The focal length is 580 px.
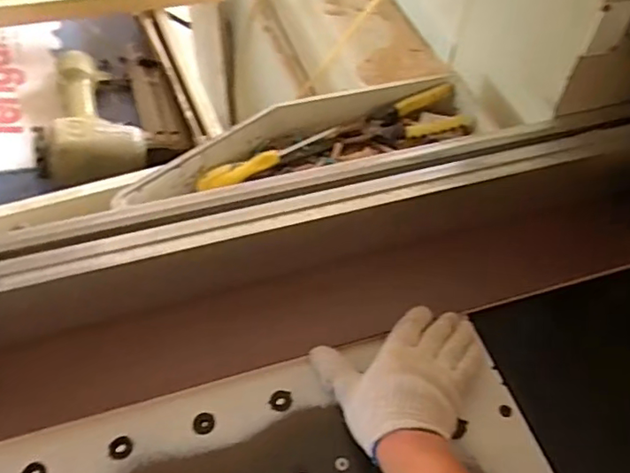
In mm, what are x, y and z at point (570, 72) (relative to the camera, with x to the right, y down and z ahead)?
(298, -192, 676)

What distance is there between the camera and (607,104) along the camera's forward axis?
2.405 feet

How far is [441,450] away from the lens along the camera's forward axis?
0.50 metres

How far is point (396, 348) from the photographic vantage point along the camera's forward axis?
22.47 inches

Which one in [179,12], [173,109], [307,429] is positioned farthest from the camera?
[179,12]

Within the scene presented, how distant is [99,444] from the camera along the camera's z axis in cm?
55.7

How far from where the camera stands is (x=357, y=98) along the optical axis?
2.652 feet

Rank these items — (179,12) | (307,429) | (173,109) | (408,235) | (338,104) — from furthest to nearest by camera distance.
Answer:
(179,12) > (173,109) > (338,104) > (408,235) > (307,429)

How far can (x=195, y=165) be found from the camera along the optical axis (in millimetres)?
719

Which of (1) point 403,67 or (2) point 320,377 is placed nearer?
(2) point 320,377

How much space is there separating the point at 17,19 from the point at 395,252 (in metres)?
0.74

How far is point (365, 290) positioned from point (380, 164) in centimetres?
14.9

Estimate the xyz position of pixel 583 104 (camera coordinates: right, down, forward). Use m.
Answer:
(0.336, -0.165, 0.724)

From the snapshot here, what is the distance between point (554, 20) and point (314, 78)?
1.509ft

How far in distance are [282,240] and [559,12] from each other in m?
0.42

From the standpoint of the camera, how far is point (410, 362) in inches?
21.74

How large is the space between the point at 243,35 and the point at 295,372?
3.369ft

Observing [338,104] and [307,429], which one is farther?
[338,104]

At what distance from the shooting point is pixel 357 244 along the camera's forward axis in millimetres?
681

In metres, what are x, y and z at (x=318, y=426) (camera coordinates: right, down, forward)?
(0.004, 0.186, 0.571)

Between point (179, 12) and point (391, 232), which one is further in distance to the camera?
point (179, 12)

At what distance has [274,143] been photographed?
79.9 centimetres

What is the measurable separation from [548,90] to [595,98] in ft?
0.19
